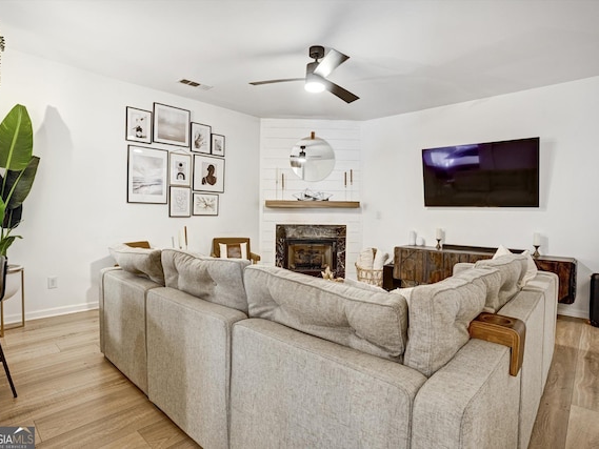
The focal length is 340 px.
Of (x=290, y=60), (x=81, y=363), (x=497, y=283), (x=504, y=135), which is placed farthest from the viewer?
(x=504, y=135)

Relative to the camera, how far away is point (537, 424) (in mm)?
1846

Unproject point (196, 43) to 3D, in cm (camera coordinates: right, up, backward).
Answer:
(-93, 163, -310)

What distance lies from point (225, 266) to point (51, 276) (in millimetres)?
2983

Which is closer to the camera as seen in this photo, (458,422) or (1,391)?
(458,422)

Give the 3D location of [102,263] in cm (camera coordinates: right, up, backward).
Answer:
(-225, -44, -395)

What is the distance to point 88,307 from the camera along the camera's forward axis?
3.85 metres

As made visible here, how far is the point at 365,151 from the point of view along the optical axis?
5.61 m

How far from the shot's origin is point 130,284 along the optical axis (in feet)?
7.03

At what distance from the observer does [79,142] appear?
12.3ft

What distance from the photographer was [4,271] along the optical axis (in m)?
2.09

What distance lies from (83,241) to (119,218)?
0.45 metres

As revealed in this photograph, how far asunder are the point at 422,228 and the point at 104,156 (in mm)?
4252

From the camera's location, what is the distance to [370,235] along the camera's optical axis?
5590mm

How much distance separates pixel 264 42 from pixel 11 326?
138 inches

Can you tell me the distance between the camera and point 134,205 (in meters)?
4.19

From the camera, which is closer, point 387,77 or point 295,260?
point 387,77

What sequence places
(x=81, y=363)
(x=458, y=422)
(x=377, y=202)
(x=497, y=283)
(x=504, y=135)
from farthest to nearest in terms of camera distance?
(x=377, y=202) > (x=504, y=135) > (x=81, y=363) > (x=497, y=283) > (x=458, y=422)

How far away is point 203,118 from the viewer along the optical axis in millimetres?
4851

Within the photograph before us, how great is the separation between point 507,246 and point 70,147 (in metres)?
5.21

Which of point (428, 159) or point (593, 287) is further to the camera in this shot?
point (428, 159)

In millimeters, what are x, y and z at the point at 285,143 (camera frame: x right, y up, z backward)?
(-221, 1314, -5554)

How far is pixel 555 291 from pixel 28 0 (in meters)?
4.39
